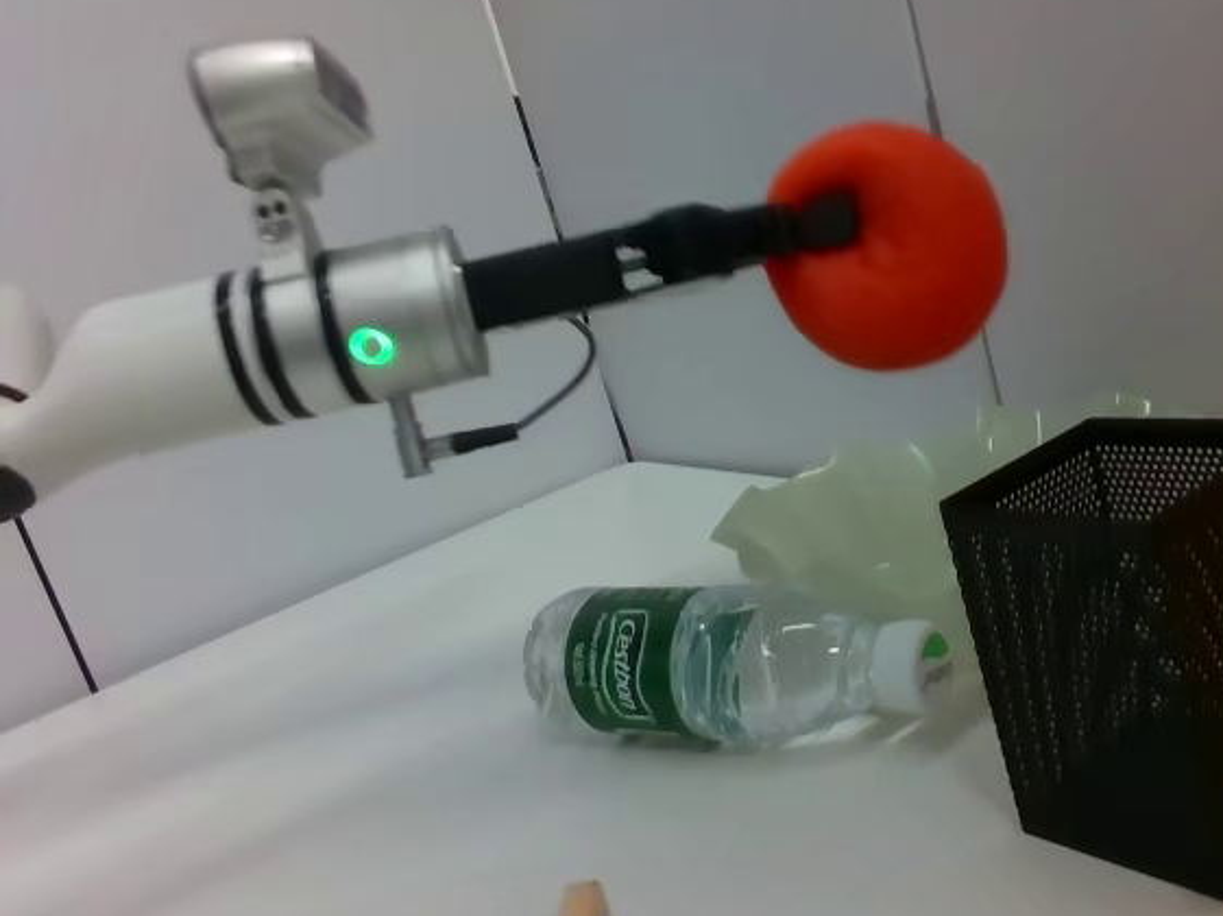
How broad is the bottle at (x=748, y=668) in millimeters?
about 60 millimetres

